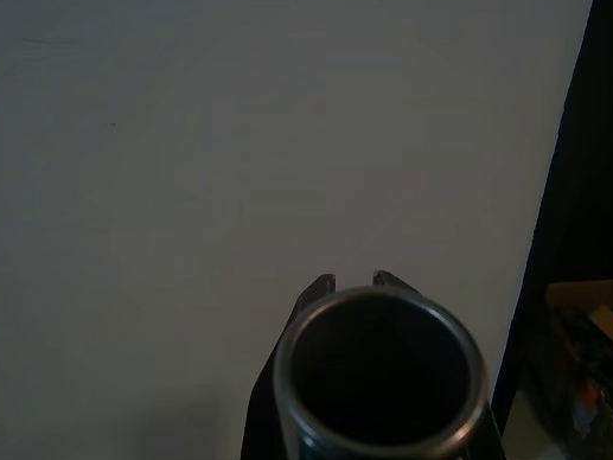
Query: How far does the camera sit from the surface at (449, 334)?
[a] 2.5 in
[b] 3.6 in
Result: [a] 2.5 in
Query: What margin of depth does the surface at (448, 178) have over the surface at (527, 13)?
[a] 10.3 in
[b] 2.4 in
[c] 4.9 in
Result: [b] 2.4 in
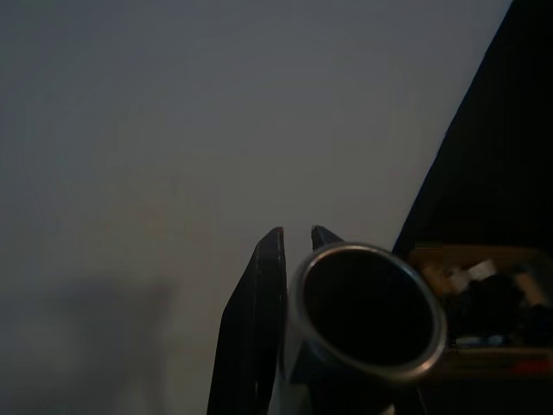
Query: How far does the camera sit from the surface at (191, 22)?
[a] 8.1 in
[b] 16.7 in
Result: [a] 8.1 in
